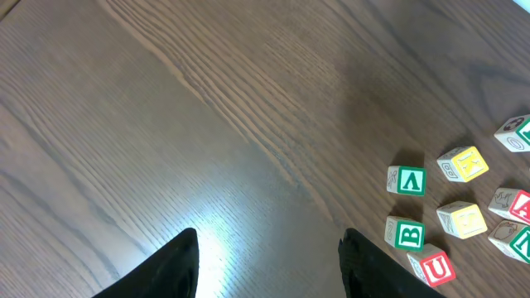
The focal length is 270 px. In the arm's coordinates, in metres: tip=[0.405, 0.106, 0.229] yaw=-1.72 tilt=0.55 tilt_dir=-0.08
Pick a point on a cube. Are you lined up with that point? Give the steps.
Cube: at (407, 180)
Where the gripper would land: (273, 194)
Gap right in the picture ≈ 0.148 m
Gap up in the picture ≈ 0.020 m
Picture right, in the arm's axes = (cos(yaw), sin(yaw)) = (cos(-1.72), sin(-1.72)) = (-0.149, -0.989)
Picture up, in the arm's axes = (-sin(yaw), cos(yaw)) = (0.989, -0.149)
Move = gap right × picture right + gap up × picture up = 0.148 × (-0.149, -0.989) + 0.020 × (0.989, -0.149) = (-0.002, -0.149) m
New position = tip + move = (0.405, 0.106) + (-0.002, -0.149) = (0.403, -0.043) m
Distance to move = √((-0.002)² + (-0.149)²) = 0.149 m
Lined up (within 0.02 m)? 0.149 ≥ 0.02, so no
